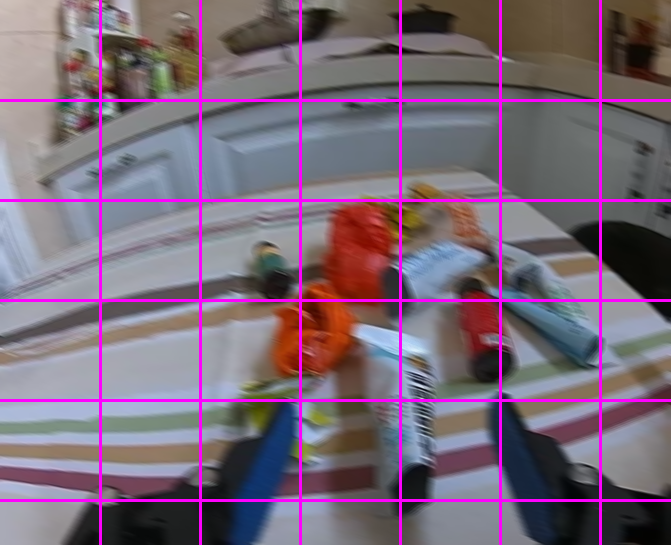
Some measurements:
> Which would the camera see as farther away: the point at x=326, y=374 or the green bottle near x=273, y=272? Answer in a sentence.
The green bottle near x=273, y=272 is more distant.
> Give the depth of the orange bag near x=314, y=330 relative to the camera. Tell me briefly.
Roughly 18.0 centimeters from the viewpoint.
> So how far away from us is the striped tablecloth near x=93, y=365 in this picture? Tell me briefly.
About 22.2 centimeters from the camera.
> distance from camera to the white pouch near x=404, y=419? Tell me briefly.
12.0 centimeters or so.
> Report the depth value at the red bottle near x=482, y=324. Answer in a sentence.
The red bottle near x=482, y=324 sits about 17.0 centimeters away.
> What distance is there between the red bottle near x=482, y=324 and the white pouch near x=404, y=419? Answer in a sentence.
That's roughly 7.6 centimeters.
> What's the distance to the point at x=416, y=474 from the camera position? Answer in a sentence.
It's about 10.0 centimeters away.
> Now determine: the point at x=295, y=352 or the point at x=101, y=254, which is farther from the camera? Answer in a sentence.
The more distant is the point at x=101, y=254.
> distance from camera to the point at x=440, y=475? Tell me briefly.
About 12.7 centimeters from the camera.
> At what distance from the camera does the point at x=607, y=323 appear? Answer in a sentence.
The depth is 18.1 centimeters.
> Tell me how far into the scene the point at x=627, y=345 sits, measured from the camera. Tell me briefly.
16.1 centimeters from the camera.
